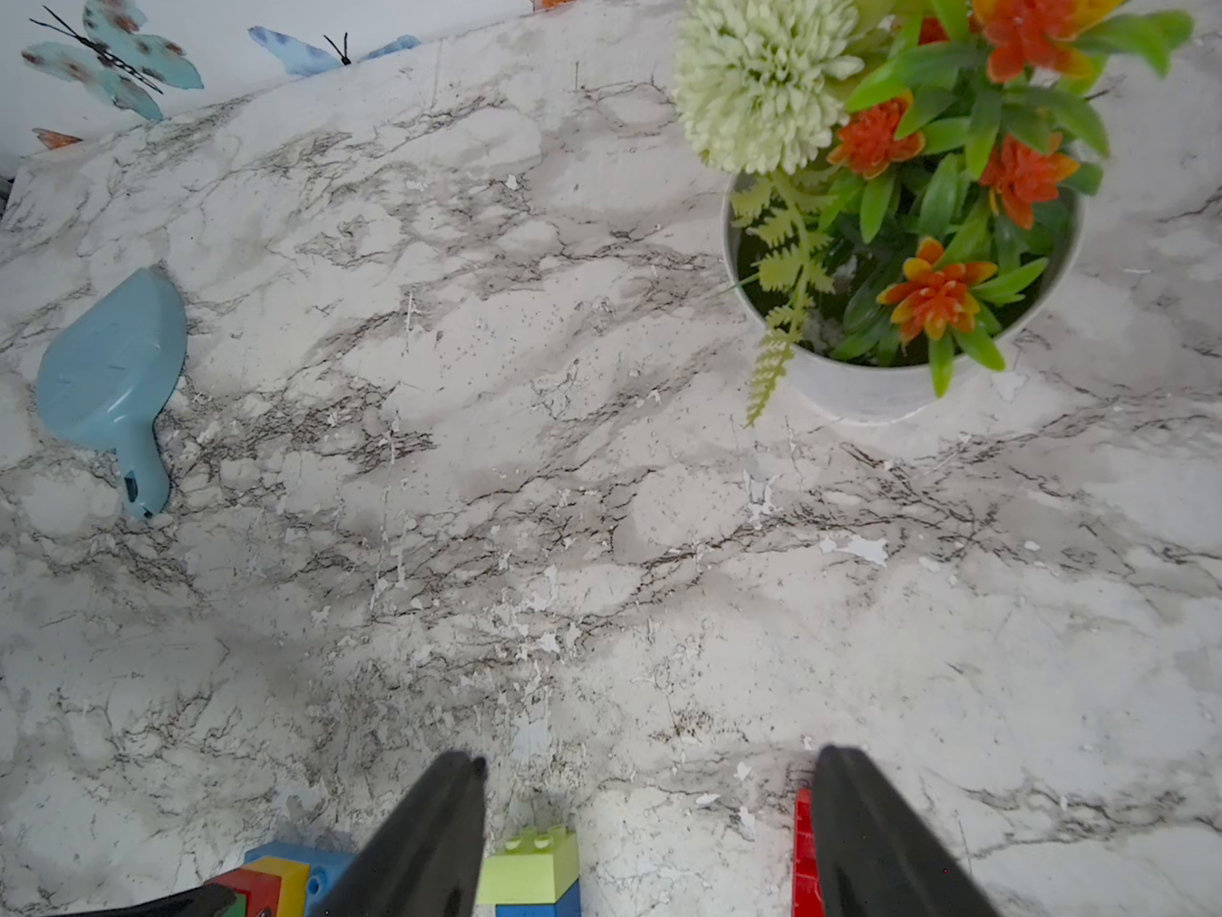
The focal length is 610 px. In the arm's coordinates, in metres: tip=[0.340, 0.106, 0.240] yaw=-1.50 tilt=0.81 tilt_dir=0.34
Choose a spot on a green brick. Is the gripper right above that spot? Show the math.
Green brick: at (528, 875)
Going straight down, the gripper lands at: (761, 697)
Error right in the image ≈ -0.111 m
Error up in the image ≈ -0.075 m
Image right, in the arm's axes = (cos(yaw), sin(yaw)) = (cos(-1.50), sin(-1.50)) = (0.071, -0.997)
Image up, in the arm's axes = (-sin(yaw), cos(yaw)) = (0.997, 0.071)
Move = error right × image right + error up × image up = -0.111 × (0.071, -0.997) + (-0.075) × (0.997, 0.071) = (-0.083, 0.105) m
New position = tip + move = (0.340, 0.106) + (-0.083, 0.105) = (0.257, 0.211) m
Distance to move = √((-0.083)² + 0.105²) = 0.134 m
Lined up (within 0.02 m)? 0.134 ≥ 0.02, so no
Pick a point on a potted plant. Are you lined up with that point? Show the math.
Potted plant: at (884, 86)
Going straight down, the gripper lands at: (761, 697)
Error right in the image ≈ 0.058 m
Error up in the image ≈ 0.154 m
Image right, in the arm's axes = (cos(yaw), sin(yaw)) = (cos(-1.50), sin(-1.50)) = (0.071, -0.997)
Image up, in the arm's axes = (-sin(yaw), cos(yaw)) = (0.997, 0.071)
Move = error right × image right + error up × image up = 0.058 × (0.071, -0.997) + 0.154 × (0.997, 0.071) = (0.158, -0.047) m
New position = tip + move = (0.340, 0.106) + (0.158, -0.047) = (0.498, 0.059) m
Distance to move = √(0.158² + (-0.047)²) = 0.165 m
Lined up (within 0.02 m)? 0.165 ≥ 0.02, so no
